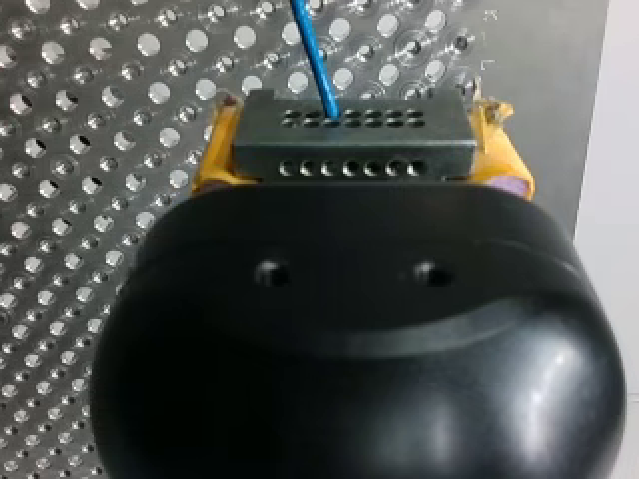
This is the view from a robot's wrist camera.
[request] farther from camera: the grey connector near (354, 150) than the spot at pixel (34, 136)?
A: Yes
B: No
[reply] B
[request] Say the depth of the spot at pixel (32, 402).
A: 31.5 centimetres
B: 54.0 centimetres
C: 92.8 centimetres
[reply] A
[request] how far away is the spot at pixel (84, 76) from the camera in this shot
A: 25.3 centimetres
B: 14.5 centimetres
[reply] A
